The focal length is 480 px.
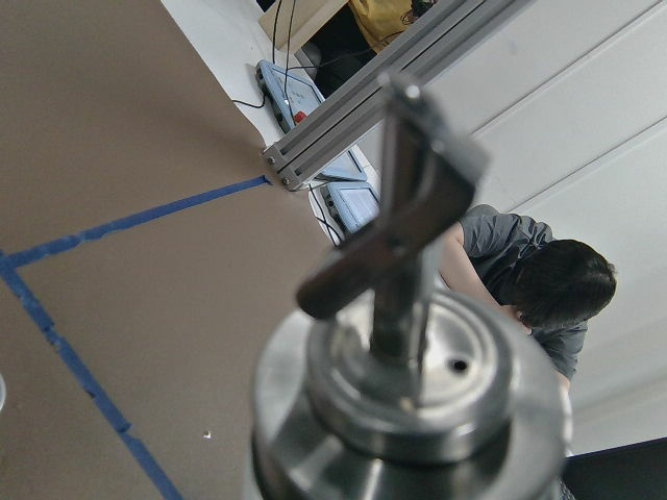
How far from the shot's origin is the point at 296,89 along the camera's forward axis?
1.097 m

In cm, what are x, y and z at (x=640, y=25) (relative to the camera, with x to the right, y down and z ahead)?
(127.4, -93.0, 199.7)

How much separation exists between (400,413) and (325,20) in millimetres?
1277

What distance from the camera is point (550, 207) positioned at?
2313mm

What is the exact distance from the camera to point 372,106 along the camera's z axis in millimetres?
561

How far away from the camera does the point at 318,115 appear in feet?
1.920

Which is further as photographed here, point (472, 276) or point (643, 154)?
point (643, 154)

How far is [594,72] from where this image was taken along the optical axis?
2.097 meters

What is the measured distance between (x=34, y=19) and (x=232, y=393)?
1.256 ft

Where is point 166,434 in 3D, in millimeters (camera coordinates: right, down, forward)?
(-113, 126, 324)

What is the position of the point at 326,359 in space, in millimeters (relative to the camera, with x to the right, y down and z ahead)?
(-2, 30, 131)

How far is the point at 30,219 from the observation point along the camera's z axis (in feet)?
1.082

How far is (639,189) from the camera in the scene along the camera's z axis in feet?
7.092

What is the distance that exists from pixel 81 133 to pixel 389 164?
382 millimetres

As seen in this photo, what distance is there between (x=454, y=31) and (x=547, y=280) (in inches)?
32.19

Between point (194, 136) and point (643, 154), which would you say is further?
point (643, 154)

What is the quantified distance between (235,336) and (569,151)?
86.88 inches

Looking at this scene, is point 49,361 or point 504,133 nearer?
point 49,361

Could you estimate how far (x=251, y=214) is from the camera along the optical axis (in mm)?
544

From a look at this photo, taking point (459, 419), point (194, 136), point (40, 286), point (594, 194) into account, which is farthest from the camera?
point (594, 194)

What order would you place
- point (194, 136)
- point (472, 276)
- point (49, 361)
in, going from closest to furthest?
point (49, 361) < point (194, 136) < point (472, 276)

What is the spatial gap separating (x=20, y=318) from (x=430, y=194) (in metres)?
0.285

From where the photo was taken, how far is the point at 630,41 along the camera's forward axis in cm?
202.1
